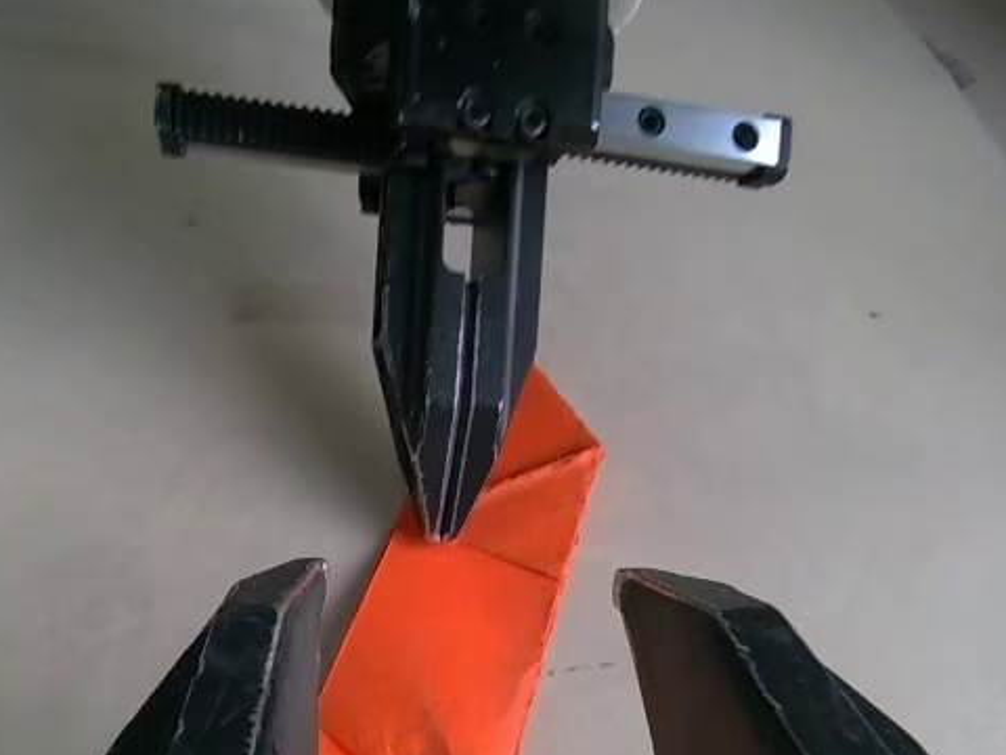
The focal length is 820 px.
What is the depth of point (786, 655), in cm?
7.1
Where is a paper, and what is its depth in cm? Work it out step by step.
Location: (434, 678)
Edges: (346, 640), (534, 691)
Size in pixels = √((534 − 346)² + (691 − 640)²) = 195 px
True size ≈ 3.6 cm
Distance from the camera = focal length × true size ÷ size in pixels = 820 × 3.6 ÷ 195 = 15.1 cm
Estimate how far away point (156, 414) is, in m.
0.176
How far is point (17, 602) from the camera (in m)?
0.148
